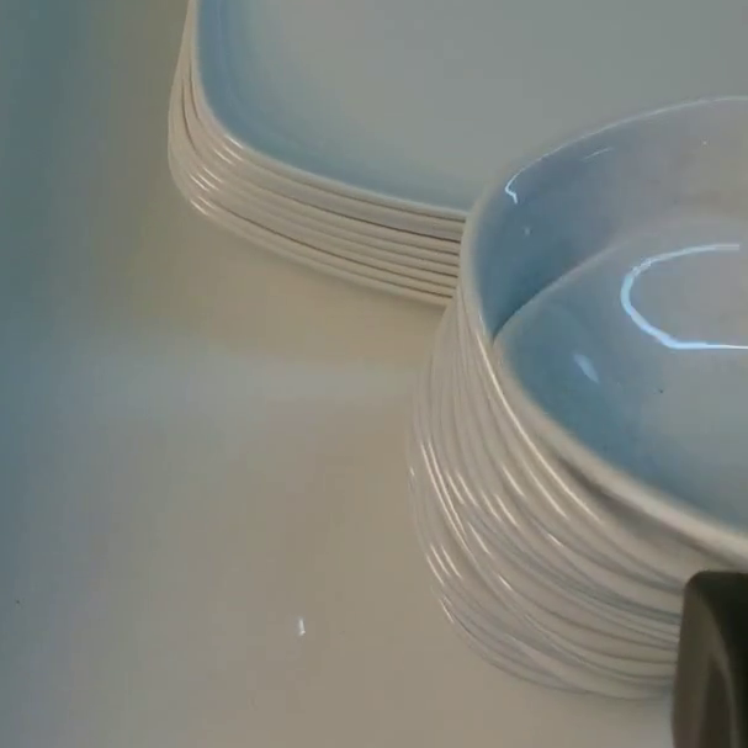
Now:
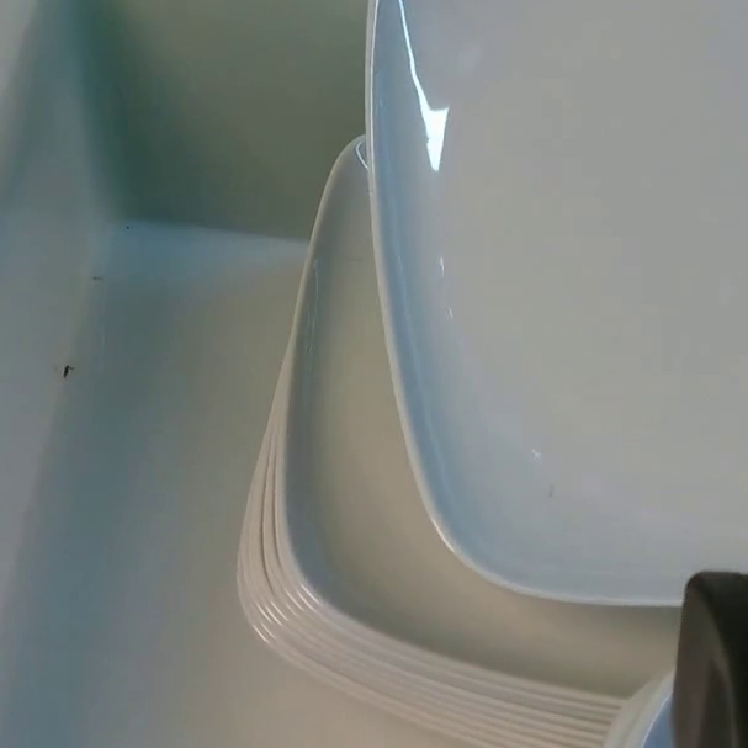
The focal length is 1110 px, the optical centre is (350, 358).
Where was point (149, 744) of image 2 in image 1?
[100, 314]
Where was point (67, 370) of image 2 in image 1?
out of view
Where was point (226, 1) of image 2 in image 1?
out of view
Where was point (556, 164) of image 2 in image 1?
out of view
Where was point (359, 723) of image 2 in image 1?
[298, 291]
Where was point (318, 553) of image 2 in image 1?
[234, 102]
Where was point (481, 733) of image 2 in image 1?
[405, 277]
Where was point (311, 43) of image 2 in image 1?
out of view
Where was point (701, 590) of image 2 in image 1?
on the gripper
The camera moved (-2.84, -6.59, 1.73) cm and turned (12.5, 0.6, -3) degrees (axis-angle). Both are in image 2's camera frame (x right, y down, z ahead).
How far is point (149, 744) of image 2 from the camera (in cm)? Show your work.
Match in image 1: (100, 314)
Lens distortion: small
With the camera's turn undone = (100, 314) rotated by (-12.5, -0.6, 3) degrees = (80, 545)
Shift in y = 545 - 744 = -199 px
Pixels from centre = 545 - 358 = 187 px
Depth = (focal length · move down - pixels from centre · move ahead) / shift = (1110 · (-6.59) - 187 · 1.73) / (-199) = (-7314.9 - 323.51) / (-199) = -7638.41 / (-199) = 38.4 cm
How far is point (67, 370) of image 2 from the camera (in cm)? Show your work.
Match in image 1: out of view, so can't triangulate
Depth by eye ≈ 47.8 cm
